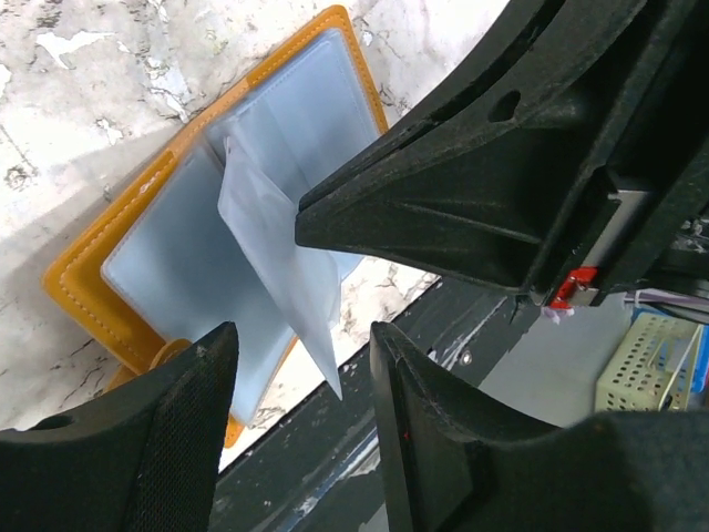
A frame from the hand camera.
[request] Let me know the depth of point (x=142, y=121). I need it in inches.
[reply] It's roughly 6.0 inches from the lens.
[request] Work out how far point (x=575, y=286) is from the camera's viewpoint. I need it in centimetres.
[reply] Roughly 14.9 centimetres from the viewpoint.
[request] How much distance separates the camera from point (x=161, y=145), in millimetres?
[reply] Roughly 158 millimetres from the viewpoint.
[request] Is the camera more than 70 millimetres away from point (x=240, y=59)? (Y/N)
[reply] Y
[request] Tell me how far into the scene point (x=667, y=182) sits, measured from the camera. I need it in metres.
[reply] Maybe 0.120 metres.
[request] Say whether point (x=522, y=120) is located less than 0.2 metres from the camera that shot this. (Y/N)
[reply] Y
